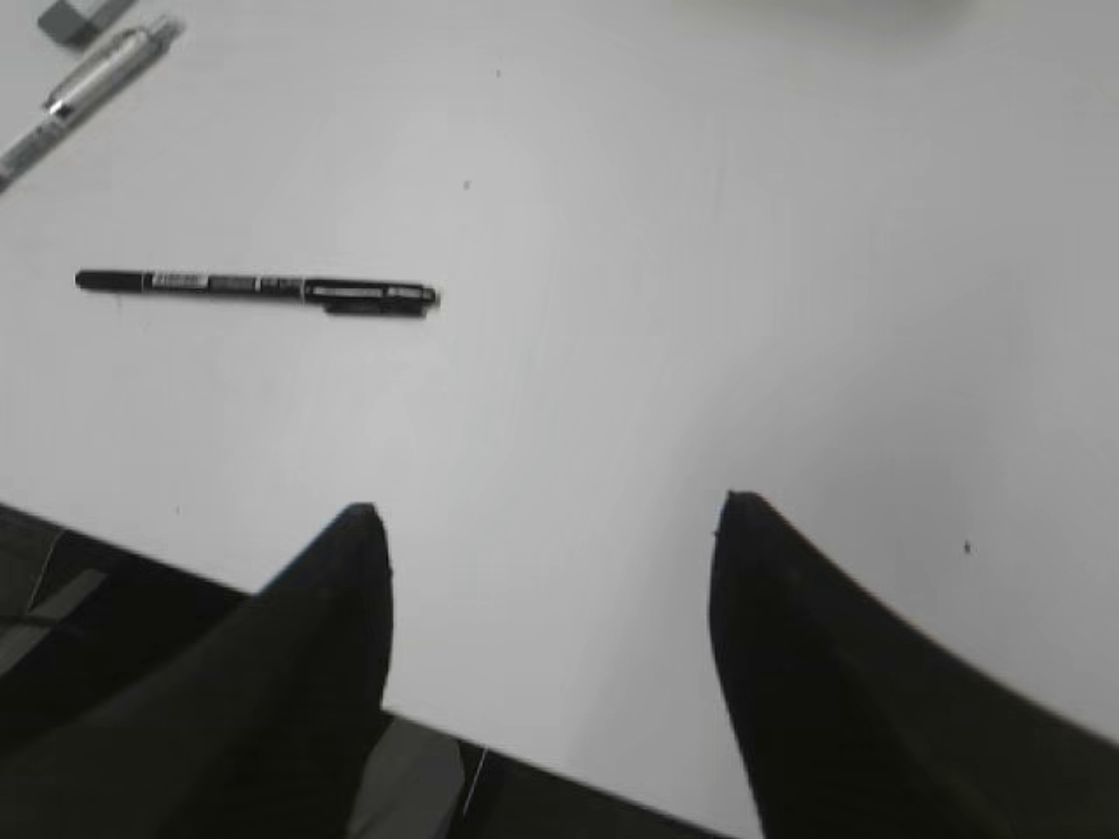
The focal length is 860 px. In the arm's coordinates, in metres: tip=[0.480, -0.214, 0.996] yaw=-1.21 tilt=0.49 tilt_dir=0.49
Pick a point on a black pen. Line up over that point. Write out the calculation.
Black pen: at (263, 287)
Where the gripper would land: (584, 482)
Offset right in the picture ≈ -0.121 m
Offset up in the picture ≈ 0.076 m
Picture right, in the arm's axes = (cos(yaw), sin(yaw)) = (cos(-1.21), sin(-1.21)) = (0.353, -0.936)
Picture up, in the arm's axes = (-sin(yaw), cos(yaw)) = (0.936, 0.353)
Move = offset right × picture right + offset up × picture up = -0.121 × (0.353, -0.936) + 0.076 × (0.936, 0.353) = (0.028, 0.140) m
New position = tip + move = (0.480, -0.214) + (0.028, 0.140) = (0.508, -0.074) m
Distance to move = √(0.028² + 0.140²) = 0.143 m
Lined up before moving (within 0.02 m)? 0.143 ≥ 0.02, so no
